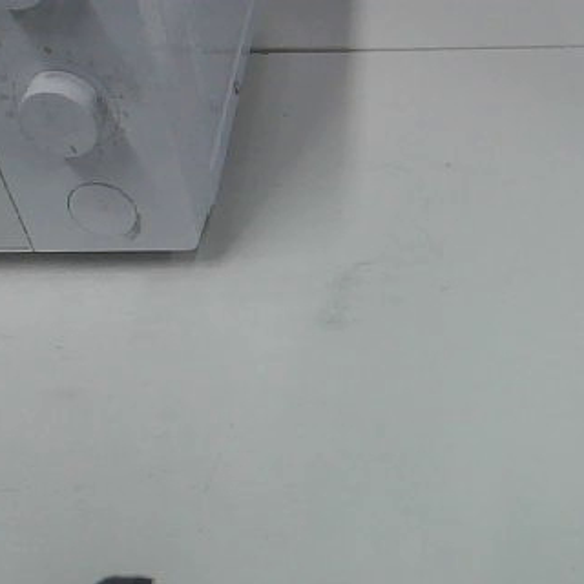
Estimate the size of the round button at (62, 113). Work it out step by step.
Real size ≈ 4.1 cm
Endpoints: (45, 150), (80, 78)
Size in pixels = √((80 − 45)² + (150 − 78)²) = 80 px
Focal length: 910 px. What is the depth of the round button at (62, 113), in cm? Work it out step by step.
Distance from the camera = focal length × real size ÷ size in pixels = 910 × 4.1 ÷ 80 = 46.6 cm
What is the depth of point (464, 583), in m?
0.405
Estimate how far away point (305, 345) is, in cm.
50.2
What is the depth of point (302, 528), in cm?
42.5
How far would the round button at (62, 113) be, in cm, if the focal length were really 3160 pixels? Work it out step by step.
Distance from the camera = focal length × real size ÷ size in pixels = 3160 × 4.1 ÷ 80 = 161.9 cm
